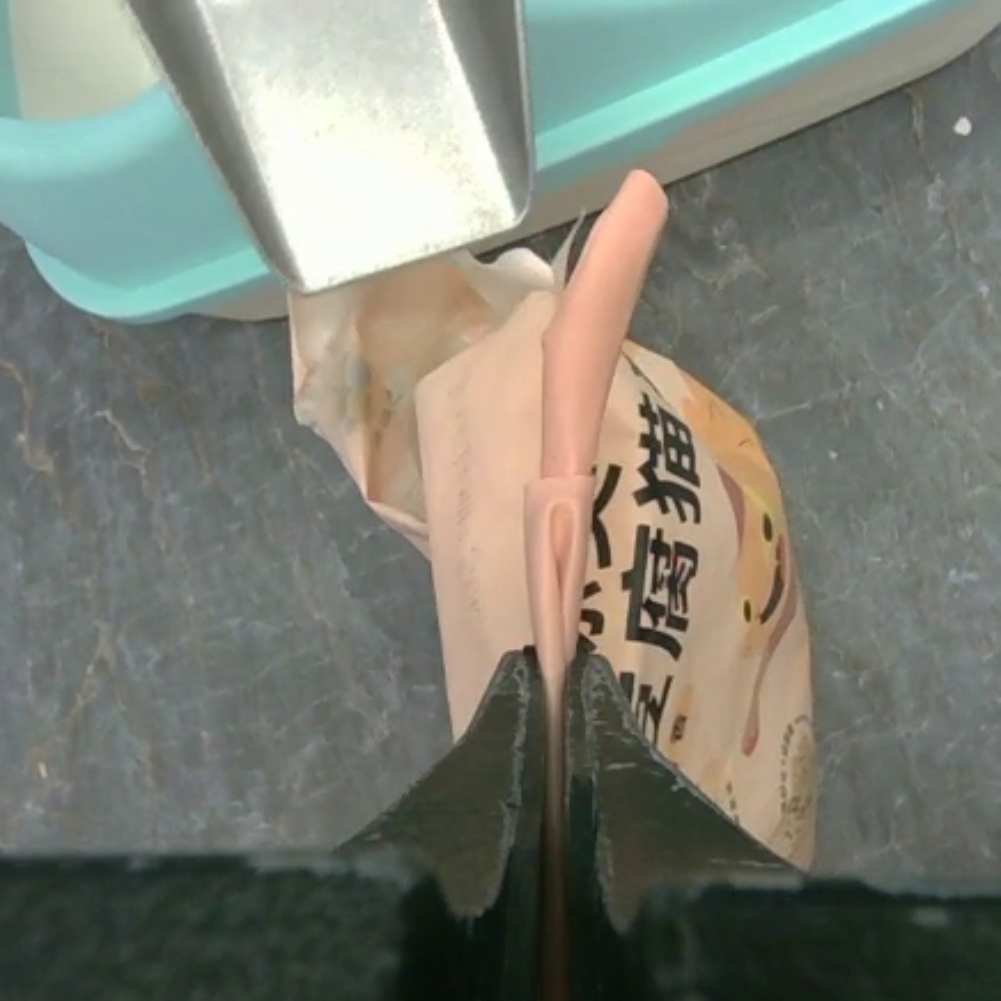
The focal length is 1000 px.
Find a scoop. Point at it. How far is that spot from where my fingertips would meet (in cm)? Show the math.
Where the fingertips would meet: at (562, 678), depth ≈ 14.9 cm
Scoop: at (352, 97), depth ≈ 18.9 cm
Ahead = object depth - fingertip depth = 18.9 - 14.9 = 4.0 cm
Right of the fingertips ≈ -4.1 cm
Down from the fingertips ≈ -10.6 cm
Distance = √(ahead² + right² + down²) = √(4.0² + (-4.1)² + (-10.6)²) = 12.0 cm
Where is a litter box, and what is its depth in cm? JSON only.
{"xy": [676, 81], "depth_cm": 32.8}
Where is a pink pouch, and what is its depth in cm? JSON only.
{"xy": [384, 412], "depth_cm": 24.0}
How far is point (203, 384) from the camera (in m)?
0.516
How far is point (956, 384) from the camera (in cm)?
37.8
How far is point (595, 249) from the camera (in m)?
0.168
